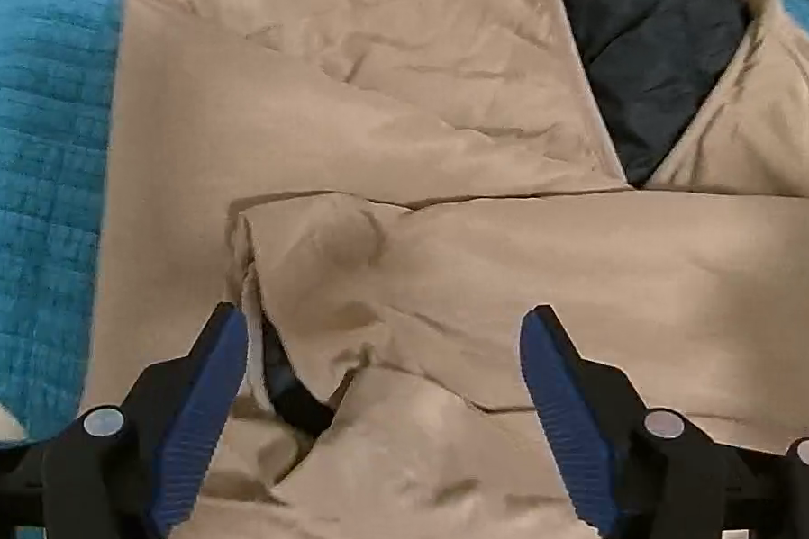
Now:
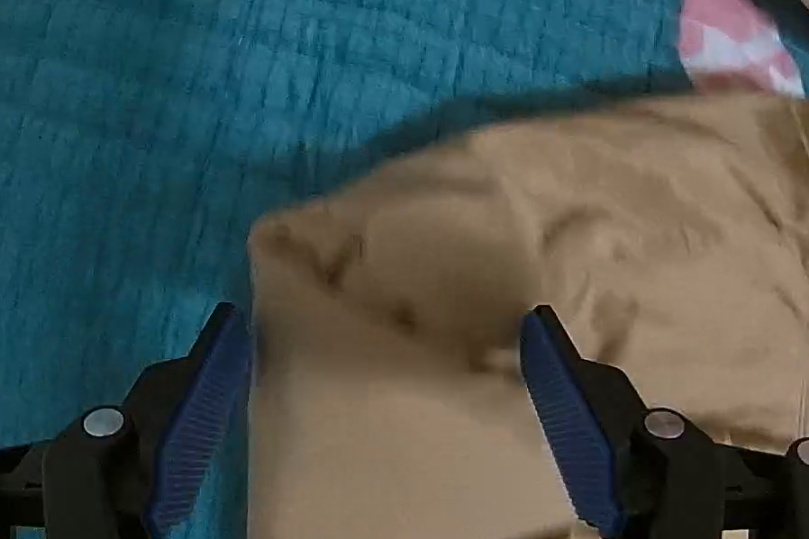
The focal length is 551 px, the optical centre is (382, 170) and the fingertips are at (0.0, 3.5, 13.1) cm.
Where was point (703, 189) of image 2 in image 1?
out of view
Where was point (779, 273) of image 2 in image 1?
[507, 12]
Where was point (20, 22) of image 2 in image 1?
out of view
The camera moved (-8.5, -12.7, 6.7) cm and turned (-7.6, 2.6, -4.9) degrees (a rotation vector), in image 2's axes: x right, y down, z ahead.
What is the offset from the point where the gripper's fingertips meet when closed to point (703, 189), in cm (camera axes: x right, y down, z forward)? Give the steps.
Same point in image 1: out of view, so can't triangulate
Depth by eye ≈ 14.6 cm
Right of the camera ≈ 9.6 cm
Down from the camera ≈ 0.6 cm
From the fingertips = (right, down, depth) - fingertips = (9.6, 0.6, 14.6) - (0.0, 3.5, 13.1) = (9.6, -2.9, 1.5) cm
Between the fingers? no
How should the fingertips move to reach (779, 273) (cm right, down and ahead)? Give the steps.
Same point in image 1: (507, 12)
Lens distortion: too large to triangulate
Depth by eye ≈ 14.8 cm
Right of the camera ≈ 13.3 cm
Down from the camera ≈ 3.5 cm
From the fingertips = (right, down, depth) - fingertips = (13.3, 3.5, 14.8) - (0.0, 3.5, 13.1) = (13.3, 0.0, 1.7) cm
Between the fingers? no
